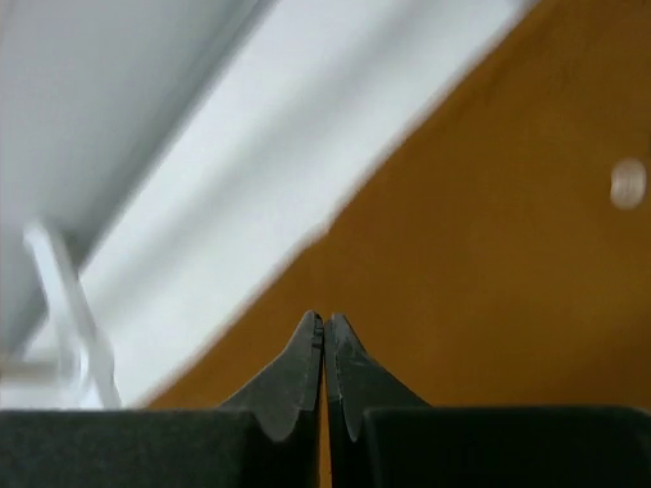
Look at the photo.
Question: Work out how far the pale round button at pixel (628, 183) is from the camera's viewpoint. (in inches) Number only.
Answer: 10

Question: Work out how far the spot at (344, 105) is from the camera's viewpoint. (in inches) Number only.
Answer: 15

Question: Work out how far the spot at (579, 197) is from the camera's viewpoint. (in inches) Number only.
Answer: 11

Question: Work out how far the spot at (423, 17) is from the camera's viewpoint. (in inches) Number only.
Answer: 14

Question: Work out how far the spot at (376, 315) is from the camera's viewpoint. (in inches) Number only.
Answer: 13

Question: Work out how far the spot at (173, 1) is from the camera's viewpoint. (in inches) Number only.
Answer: 18

